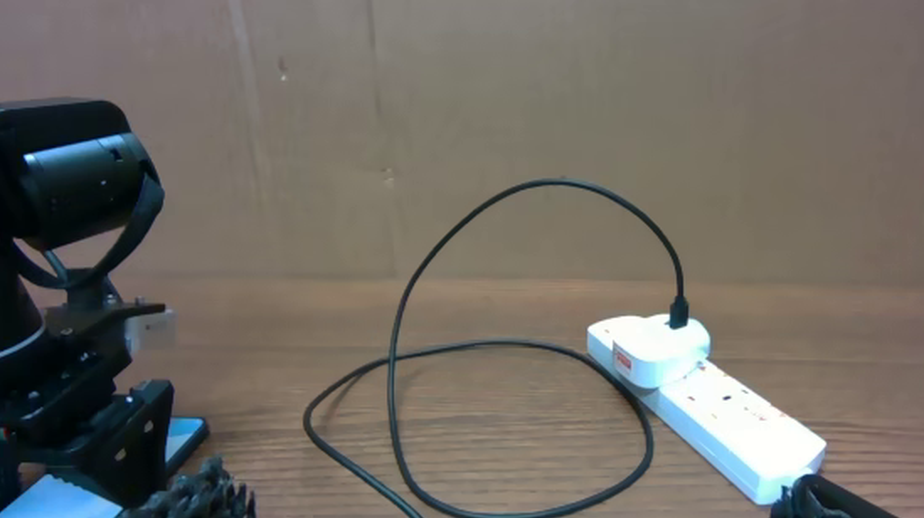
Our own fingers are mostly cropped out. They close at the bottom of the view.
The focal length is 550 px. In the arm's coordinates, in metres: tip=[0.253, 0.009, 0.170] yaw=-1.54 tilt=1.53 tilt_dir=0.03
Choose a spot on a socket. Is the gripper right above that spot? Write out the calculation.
Socket: pixel (729, 412)
Going straight down, the gripper lands: below the image
Gap right in the image ~ 0.136 m
Gap up in the image ~ 0.227 m
Image right, in the arm's axes = (cos(yaw), sin(yaw)) = (cos(-1.54), sin(-1.54)) = (0.031, -1.000)
Image up, in the arm's axes = (-sin(yaw), cos(yaw)) = (1.000, 0.031)
Move = gap right * image right + gap up * image up = 0.136 * (0.031, -1.000) + 0.227 * (1.000, 0.031) = (0.231, -0.129) m
Goal = tip + move = (0.253, 0.009) + (0.231, -0.129) = (0.484, -0.120) m
Length of the move = sqrt(0.231**2 + (-0.129)**2) = 0.265 m
Lined up (within 0.02 m)? 0.265 >= 0.02, so no
